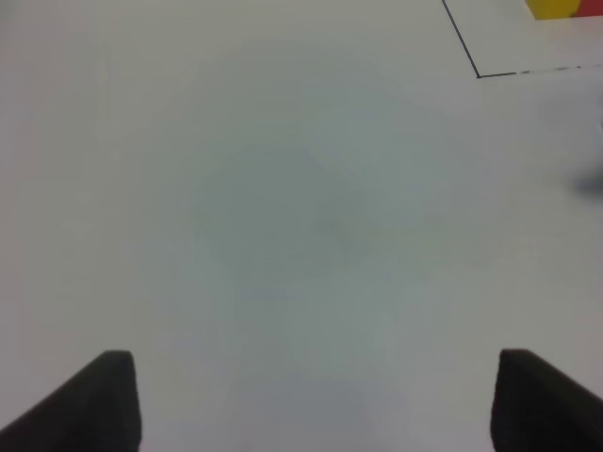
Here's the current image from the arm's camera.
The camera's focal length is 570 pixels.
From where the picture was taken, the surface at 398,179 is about 450 millimetres away.
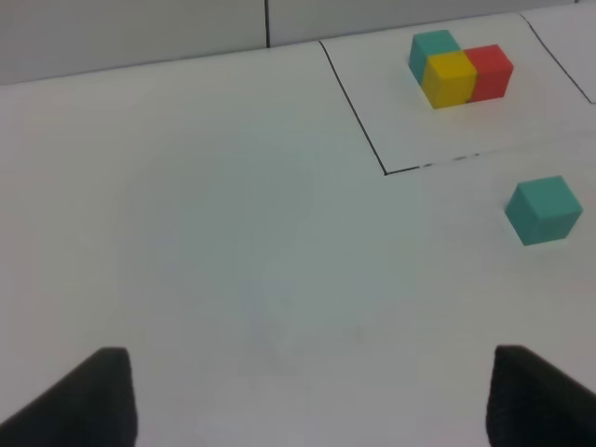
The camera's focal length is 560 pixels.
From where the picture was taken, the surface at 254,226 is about 500 millimetres away.
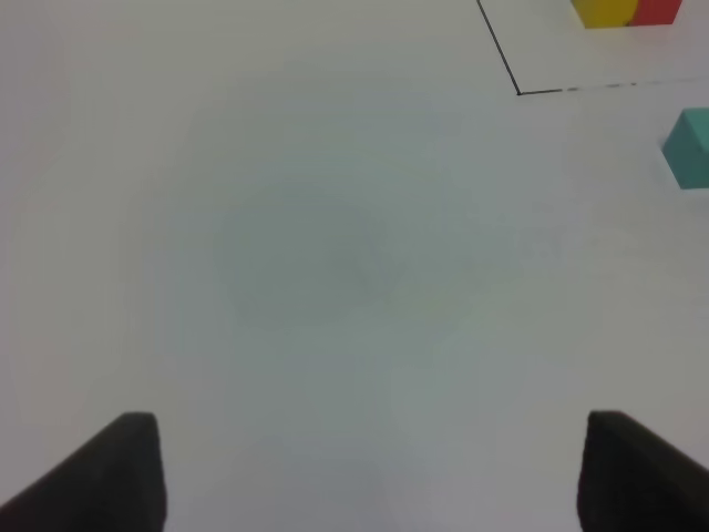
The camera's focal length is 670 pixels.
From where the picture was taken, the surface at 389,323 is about 398 millimetres away.
